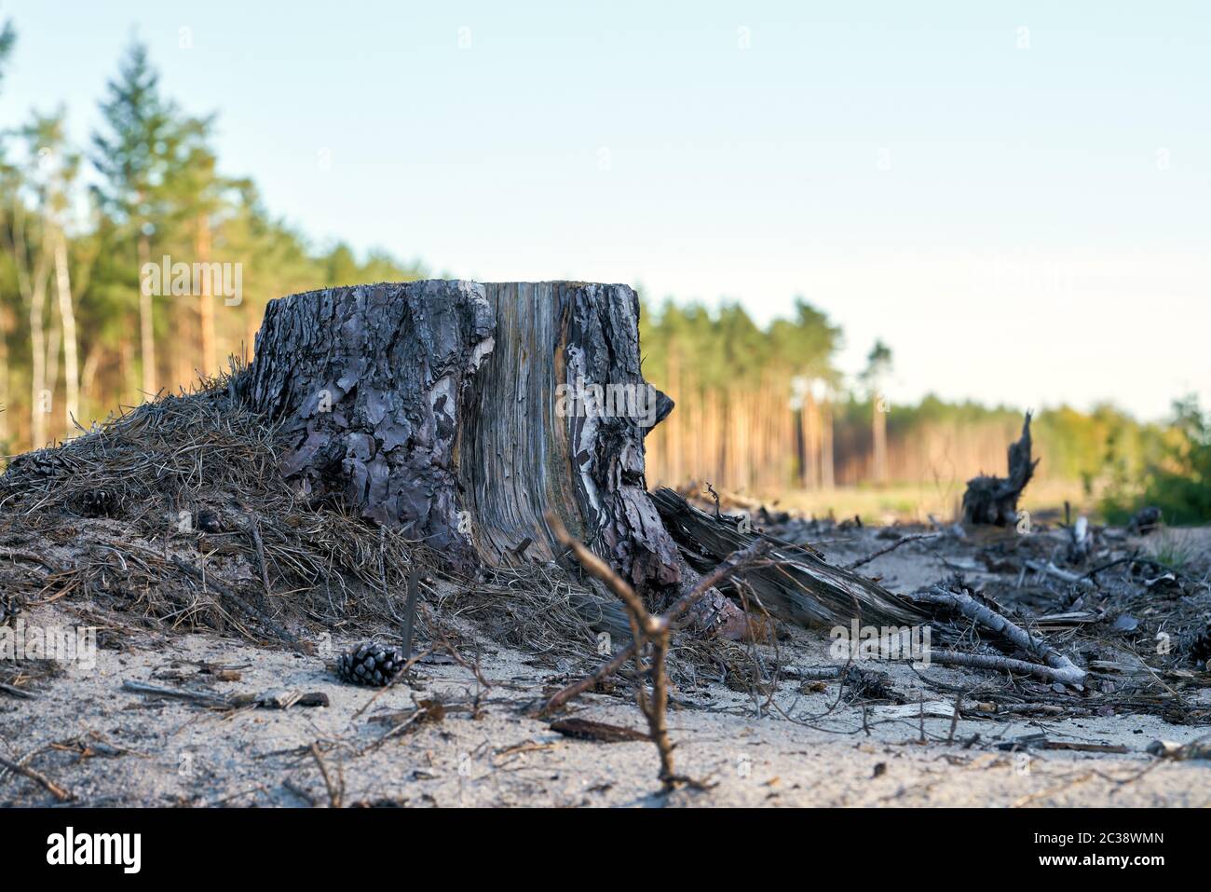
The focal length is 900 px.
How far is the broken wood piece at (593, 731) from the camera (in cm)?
310.7
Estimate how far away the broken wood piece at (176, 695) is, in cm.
323.2
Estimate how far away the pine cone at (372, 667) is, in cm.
349.2
